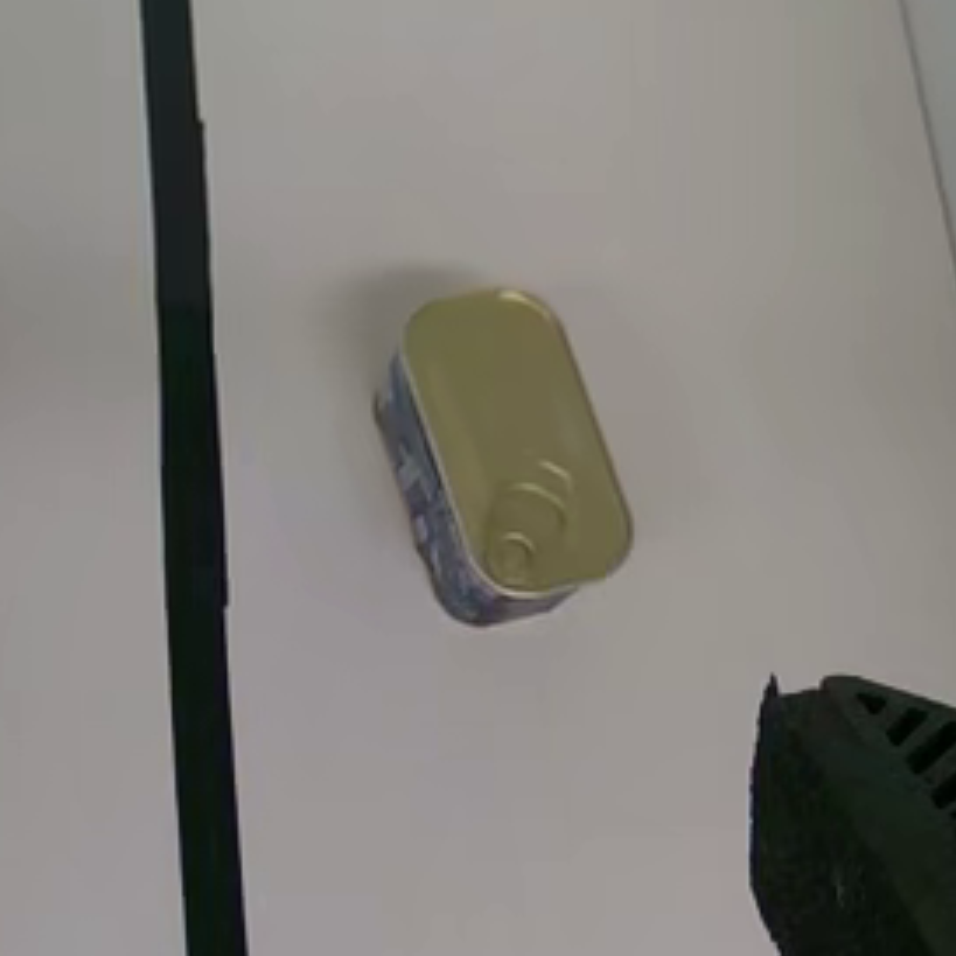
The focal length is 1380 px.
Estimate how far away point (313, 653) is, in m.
0.442
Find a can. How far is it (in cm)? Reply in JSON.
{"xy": [488, 421], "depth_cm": 42.7}
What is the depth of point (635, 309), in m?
0.509
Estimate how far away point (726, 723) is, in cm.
47.2
